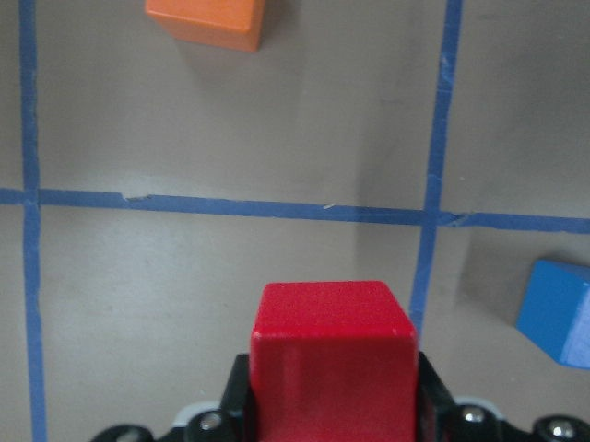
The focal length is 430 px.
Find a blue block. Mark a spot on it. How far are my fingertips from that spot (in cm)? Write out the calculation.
Where the fingertips would meet: pixel (328, 375), depth ~ 16.0 cm
Blue block: pixel (554, 319), depth ~ 24.6 cm
Forward = object depth - fingertip depth = 24.6 - 16.0 = 8.6 cm
Right of the fingertips ~ 13.7 cm
Down from the fingertips ~ 0.0 cm
Distance = sqrt(forward**2 + right**2 + down**2) = sqrt(8.6**2 + 13.7**2 + 0.0**2) = 16.2 cm
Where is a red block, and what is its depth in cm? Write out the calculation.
Pixel: (335, 352)
Opposite edges: (250, 361), (417, 361)
Size in the image = 417 - 250 = 167 px
Real size ~ 4.8 cm
Distance = focal length * real size / size in the image = 430 * 4.8 / 167 = 12.4 cm
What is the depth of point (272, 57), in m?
0.249
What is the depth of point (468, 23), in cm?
24.7
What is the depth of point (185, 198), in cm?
26.2
